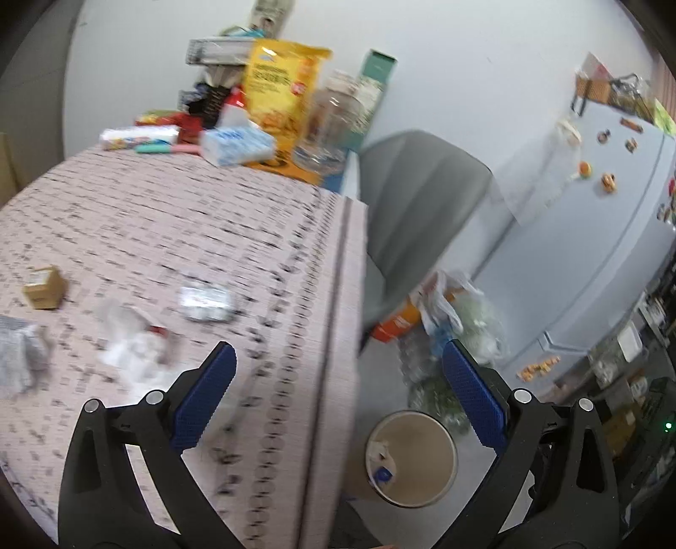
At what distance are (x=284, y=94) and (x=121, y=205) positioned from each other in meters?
0.453

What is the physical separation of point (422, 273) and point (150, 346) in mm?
621

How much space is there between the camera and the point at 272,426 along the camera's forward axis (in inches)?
6.29

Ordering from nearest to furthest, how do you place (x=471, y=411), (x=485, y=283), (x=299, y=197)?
1. (x=471, y=411)
2. (x=299, y=197)
3. (x=485, y=283)

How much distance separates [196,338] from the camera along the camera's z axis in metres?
0.189

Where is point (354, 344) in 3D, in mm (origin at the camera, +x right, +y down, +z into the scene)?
(16, 72, 246)

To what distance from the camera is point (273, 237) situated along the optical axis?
0.322 meters

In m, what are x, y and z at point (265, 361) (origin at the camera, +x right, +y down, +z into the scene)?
(-0.059, 0.075, 0.198)

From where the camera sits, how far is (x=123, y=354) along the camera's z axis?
0.125 m

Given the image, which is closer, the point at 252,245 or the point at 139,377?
the point at 139,377

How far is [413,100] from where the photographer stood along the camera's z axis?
73.1 cm

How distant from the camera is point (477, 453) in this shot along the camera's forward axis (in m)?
0.858

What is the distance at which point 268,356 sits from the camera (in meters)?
0.203

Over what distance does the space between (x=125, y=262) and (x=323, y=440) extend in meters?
0.260

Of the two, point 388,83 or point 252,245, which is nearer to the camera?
point 252,245

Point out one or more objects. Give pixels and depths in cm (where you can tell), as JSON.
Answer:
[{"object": "fridge", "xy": [592, 211]}, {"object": "patterned tablecloth", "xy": [169, 220], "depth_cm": 28.1}, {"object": "grey crumpled wrapper", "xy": [19, 355]}, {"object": "round tan bin", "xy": [412, 458], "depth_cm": 57.2}, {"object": "crumpled white tissue", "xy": [131, 342], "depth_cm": 13.3}, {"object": "small brown box", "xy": [43, 287]}]

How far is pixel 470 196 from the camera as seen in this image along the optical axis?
0.564 m

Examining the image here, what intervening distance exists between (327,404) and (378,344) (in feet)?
3.446
